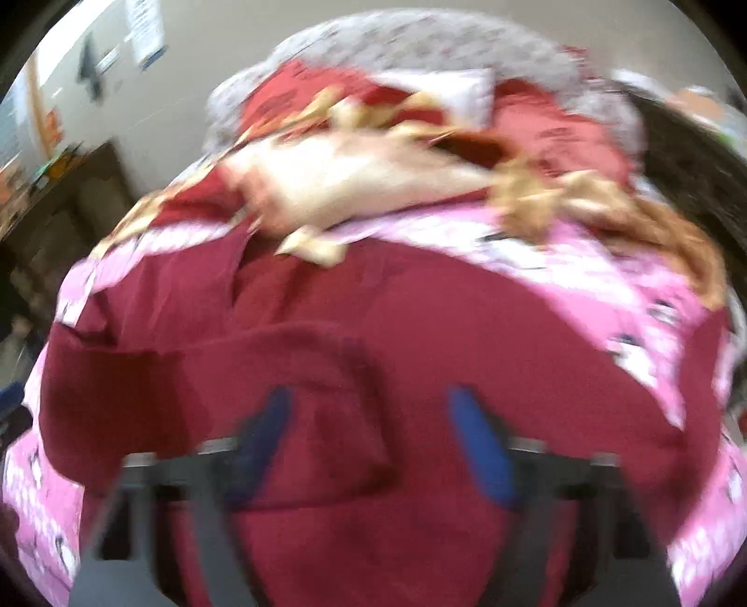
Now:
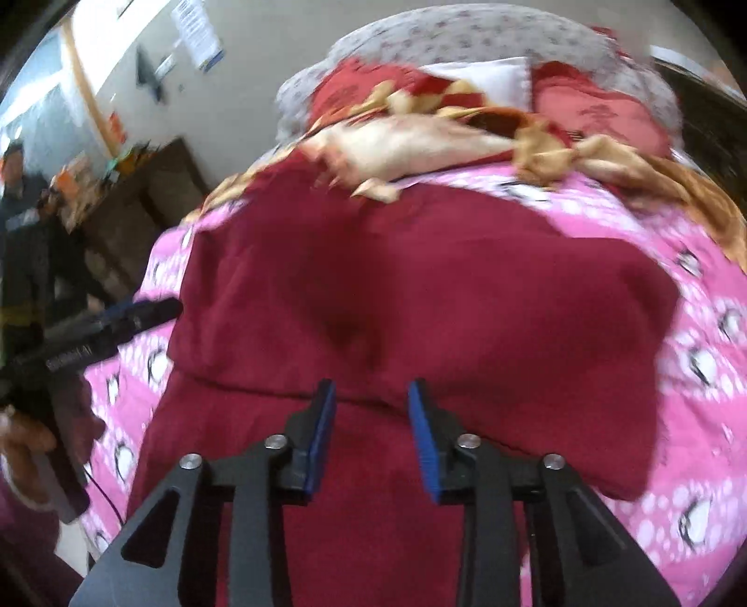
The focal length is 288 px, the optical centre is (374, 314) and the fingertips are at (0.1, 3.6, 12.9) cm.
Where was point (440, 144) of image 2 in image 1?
[398, 177]
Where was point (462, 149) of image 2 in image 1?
[428, 185]
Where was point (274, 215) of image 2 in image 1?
[177, 277]
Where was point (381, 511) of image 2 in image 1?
out of view
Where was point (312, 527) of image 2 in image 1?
out of view
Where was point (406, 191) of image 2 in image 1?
[353, 248]
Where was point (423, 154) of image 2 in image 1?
[377, 191]
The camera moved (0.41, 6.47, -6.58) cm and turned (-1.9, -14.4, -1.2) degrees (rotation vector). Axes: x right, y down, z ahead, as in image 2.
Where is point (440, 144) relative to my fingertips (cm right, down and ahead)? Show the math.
In image 1: (398, 177)
Lens distortion: too large to triangulate
Depth by eye: about 25.9 cm
Right of the camera: about 6.9 cm
Down from the camera: about -17.9 cm
From the fingertips = (right, down, depth) - fingertips = (6.9, -17.9, 25.9) - (0.1, 3.6, 12.9) = (6.8, -21.5, 13.0) cm
Between the fingers? no
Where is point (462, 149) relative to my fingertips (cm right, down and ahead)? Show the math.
In image 1: (428, 185)
Lens distortion: too large to triangulate
Depth by eye: about 26.0 cm
Right of the camera: about 9.4 cm
Down from the camera: about -17.5 cm
From the fingertips = (right, down, depth) - fingertips = (9.4, -17.5, 26.0) - (0.1, 3.6, 12.9) = (9.3, -21.1, 13.1) cm
Between the fingers? no
